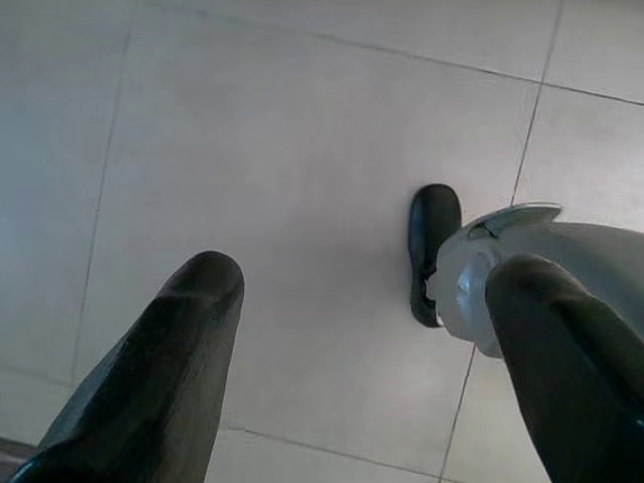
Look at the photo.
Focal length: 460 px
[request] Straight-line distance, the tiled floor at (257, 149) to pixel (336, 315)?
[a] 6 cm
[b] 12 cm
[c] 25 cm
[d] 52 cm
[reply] [c]
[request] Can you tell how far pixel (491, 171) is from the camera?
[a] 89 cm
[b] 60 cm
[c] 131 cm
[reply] [b]
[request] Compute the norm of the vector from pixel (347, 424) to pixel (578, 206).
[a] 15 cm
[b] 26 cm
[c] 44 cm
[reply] [c]
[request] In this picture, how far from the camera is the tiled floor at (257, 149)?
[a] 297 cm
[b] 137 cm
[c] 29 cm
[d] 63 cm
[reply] [d]
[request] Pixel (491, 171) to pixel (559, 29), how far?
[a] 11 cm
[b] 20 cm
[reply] [b]
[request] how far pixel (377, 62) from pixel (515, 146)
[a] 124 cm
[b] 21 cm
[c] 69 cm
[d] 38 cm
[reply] [b]
